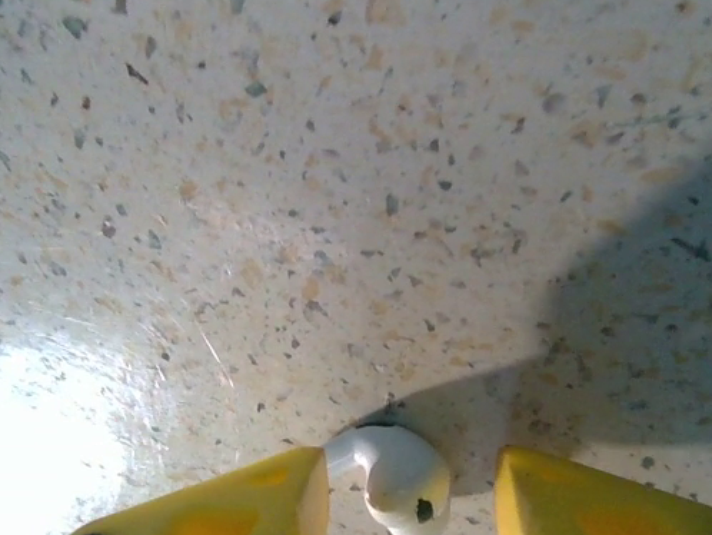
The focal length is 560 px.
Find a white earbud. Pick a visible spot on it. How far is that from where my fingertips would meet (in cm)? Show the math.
Where the fingertips would meet: at (410, 475), depth: about 9.3 cm
White earbud: at (408, 477), depth: about 9.3 cm
Ahead = object depth - fingertip depth = 9.3 - 9.3 = 0.0 cm
Right of the fingertips: about 0.0 cm
Down from the fingertips: about 0.0 cm
Distance = sqrt(ahead^2 + right^2 + down^2) = sqrt(0.0^2 + 0.0^2 + 0.0^2) = 0.0 cm
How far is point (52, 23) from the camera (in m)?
0.09
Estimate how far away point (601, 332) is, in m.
0.08
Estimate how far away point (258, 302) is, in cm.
9.9
